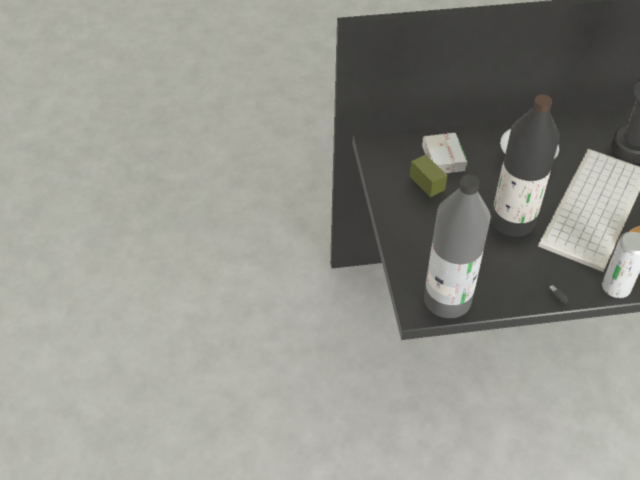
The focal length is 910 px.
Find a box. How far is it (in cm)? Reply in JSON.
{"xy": [428, 175], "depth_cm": 183.6}
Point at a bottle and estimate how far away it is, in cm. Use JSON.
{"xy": [525, 170], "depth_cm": 165.6}
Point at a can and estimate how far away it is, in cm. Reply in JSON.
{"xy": [623, 266], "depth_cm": 162.6}
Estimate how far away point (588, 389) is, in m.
2.337
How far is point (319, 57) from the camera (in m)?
3.208
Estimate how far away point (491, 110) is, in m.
2.212
